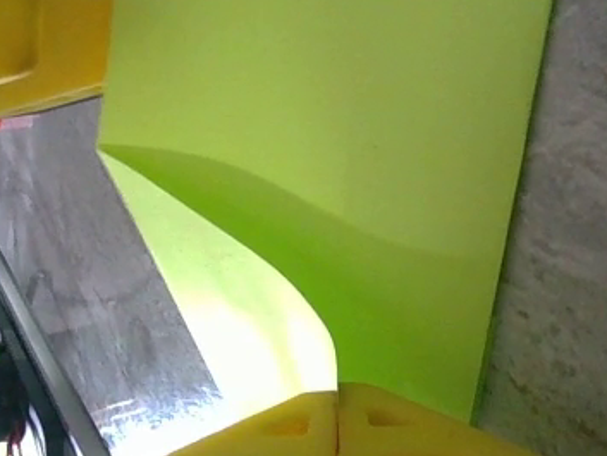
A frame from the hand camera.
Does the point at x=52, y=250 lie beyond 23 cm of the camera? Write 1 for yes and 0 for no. 1
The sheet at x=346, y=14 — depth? ~10.6 cm
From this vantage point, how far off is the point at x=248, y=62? ~12.8 cm
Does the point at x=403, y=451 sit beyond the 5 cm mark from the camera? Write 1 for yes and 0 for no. 1
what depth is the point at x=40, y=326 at ~40.1 cm
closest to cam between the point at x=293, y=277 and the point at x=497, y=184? the point at x=497, y=184
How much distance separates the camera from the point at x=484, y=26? ~8.6 cm
